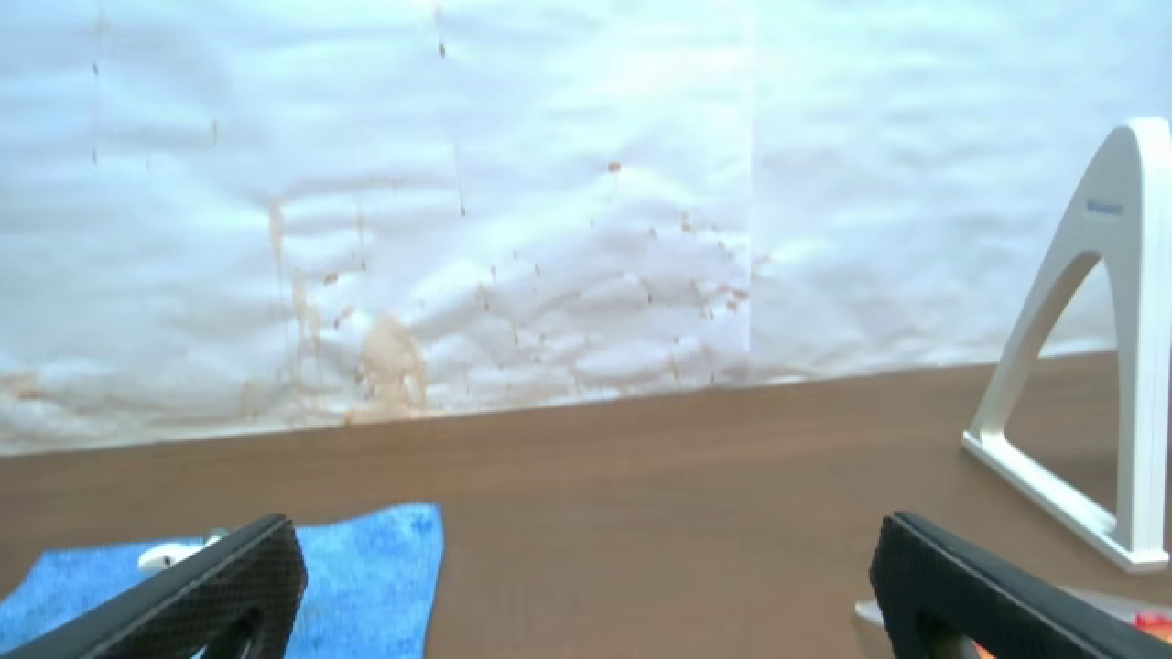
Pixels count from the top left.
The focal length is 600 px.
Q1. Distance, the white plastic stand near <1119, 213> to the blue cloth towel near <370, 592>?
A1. 54.8 centimetres

